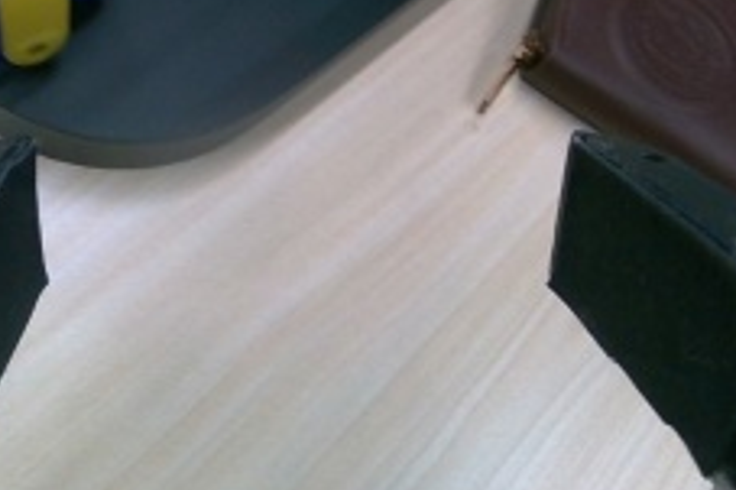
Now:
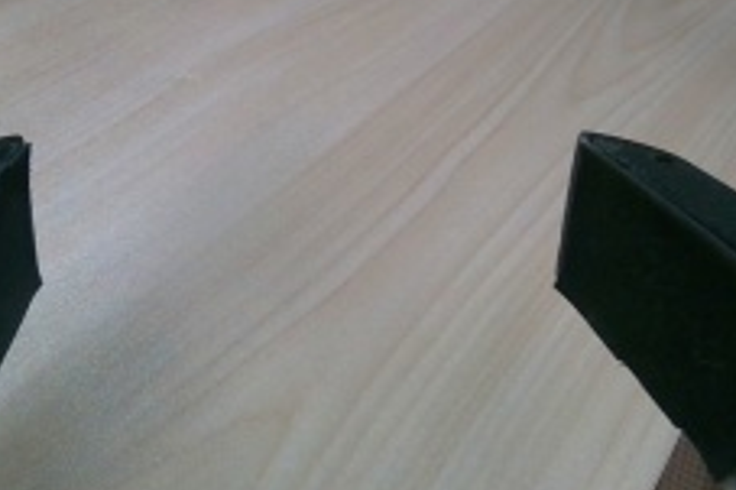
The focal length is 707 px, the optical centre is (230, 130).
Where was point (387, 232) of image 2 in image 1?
[400, 489]
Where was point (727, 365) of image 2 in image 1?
on the gripper
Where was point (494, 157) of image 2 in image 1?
[496, 401]
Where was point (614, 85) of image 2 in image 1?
hidden
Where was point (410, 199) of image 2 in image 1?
[421, 454]
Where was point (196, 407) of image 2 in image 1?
out of view
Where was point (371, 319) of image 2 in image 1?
out of view
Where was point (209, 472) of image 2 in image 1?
out of view
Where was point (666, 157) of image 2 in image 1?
on the gripper
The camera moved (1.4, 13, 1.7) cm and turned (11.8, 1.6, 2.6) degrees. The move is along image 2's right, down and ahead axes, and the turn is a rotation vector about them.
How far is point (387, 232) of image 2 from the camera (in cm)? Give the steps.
Same point in image 1: (400, 489)
Lens distortion: small
With the camera's turn undone = (400, 489) rotated by (-11.8, -1.6, -2.6) degrees = (423, 684)
Disparity in y = 684 − 232 = 452 px
Pixels from centre = 684 − 130 = 554 px
Depth = (focal length × move down − pixels from centre × move ahead) / disparity = (707 × 13 − 554 × 1.7) / 452 = (9191 − 941.8) / 452 = 8249.2 / 452 = 18.3 cm
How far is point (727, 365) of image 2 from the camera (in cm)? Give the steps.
Same point in image 1: it moves with the camera, so can't triangulate
Depth ≈ 7.0 cm
